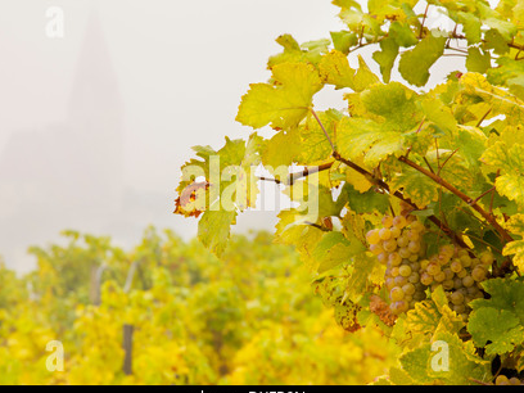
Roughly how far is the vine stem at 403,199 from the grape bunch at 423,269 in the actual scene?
Estimated: 99 mm.

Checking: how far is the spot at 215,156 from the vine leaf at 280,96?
They're about 109 mm apart.

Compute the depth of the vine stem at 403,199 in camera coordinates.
Somewhere near 1146 mm.

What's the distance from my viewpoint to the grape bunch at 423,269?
The grape bunch at 423,269 sits about 1177 mm away.

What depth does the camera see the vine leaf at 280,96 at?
Close to 1109 mm.

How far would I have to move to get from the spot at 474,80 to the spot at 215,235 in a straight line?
413 mm

